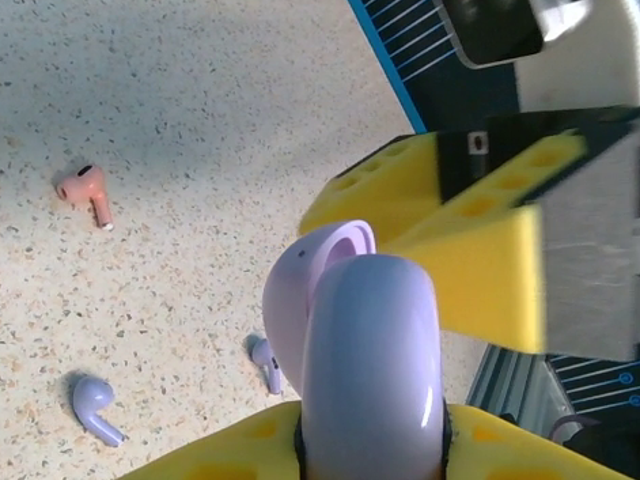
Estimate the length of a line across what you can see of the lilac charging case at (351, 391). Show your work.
True span ≈ 1.9 cm
Edge pixels: (301, 400), (441, 376)
Span in pixels = sqrt((441 - 301)^2 + (400 - 376)^2) = 142 px
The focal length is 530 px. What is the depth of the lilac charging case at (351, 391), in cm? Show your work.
Distance = focal length * true span / span in pixels = 530 * 1.9 / 142 = 7.1 cm
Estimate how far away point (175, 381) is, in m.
0.27
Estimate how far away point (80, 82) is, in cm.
28.3
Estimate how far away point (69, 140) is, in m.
0.27
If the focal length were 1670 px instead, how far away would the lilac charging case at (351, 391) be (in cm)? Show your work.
Distance = focal length * true span / span in pixels = 1670 * 1.9 / 142 = 22.3 cm
